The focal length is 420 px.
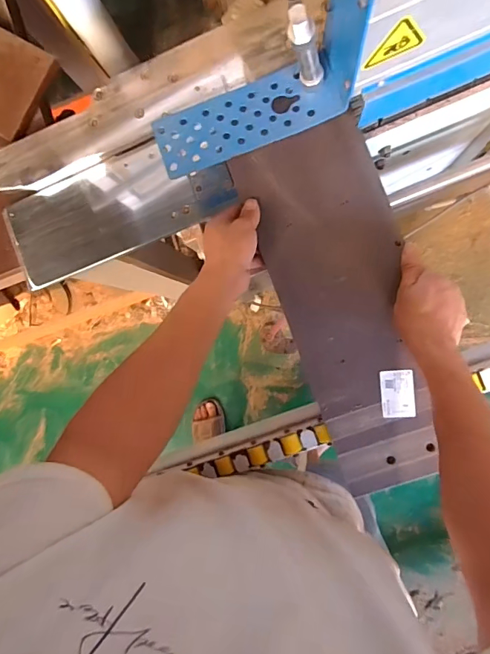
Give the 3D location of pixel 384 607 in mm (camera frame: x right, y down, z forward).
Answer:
(106, 213, 318)

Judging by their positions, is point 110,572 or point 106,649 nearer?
point 106,649

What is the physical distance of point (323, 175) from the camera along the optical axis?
21.61 inches

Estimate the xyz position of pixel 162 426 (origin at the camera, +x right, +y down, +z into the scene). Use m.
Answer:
(-0.087, 0.104, 0.439)

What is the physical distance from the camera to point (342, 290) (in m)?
0.547

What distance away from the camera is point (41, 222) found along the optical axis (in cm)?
62.7

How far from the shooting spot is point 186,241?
0.638 meters

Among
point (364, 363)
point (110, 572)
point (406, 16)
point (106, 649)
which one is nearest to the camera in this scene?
point (106, 649)

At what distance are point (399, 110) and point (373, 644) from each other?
1.879 ft

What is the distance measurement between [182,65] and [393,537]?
145.8 centimetres

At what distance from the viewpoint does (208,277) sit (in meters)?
0.487

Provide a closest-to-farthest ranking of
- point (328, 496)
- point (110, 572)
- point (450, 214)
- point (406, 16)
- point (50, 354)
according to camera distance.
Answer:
point (110, 572) < point (406, 16) < point (328, 496) < point (450, 214) < point (50, 354)

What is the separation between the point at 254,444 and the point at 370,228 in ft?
1.099

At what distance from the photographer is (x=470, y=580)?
0.367m

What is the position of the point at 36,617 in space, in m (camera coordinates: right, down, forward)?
(-0.115, 0.159, 0.230)

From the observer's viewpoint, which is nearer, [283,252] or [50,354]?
[283,252]

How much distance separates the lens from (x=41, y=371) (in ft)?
5.090

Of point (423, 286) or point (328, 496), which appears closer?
point (423, 286)

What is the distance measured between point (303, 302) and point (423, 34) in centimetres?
30.9

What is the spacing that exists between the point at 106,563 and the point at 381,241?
463 millimetres

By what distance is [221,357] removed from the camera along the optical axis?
1.480 metres

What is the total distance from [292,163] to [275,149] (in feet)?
0.095

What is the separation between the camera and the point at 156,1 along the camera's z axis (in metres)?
1.564
